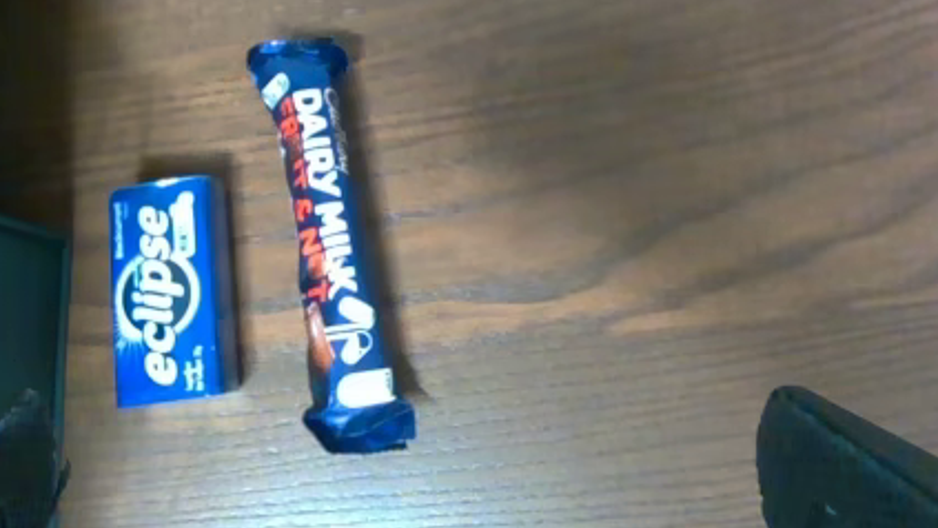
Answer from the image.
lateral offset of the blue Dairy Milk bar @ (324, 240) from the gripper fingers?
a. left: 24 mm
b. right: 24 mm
a

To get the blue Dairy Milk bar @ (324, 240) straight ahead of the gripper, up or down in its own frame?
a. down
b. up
a

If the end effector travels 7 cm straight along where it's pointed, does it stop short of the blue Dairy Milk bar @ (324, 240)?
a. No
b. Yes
b

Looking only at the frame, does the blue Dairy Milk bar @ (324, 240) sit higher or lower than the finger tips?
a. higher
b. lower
a

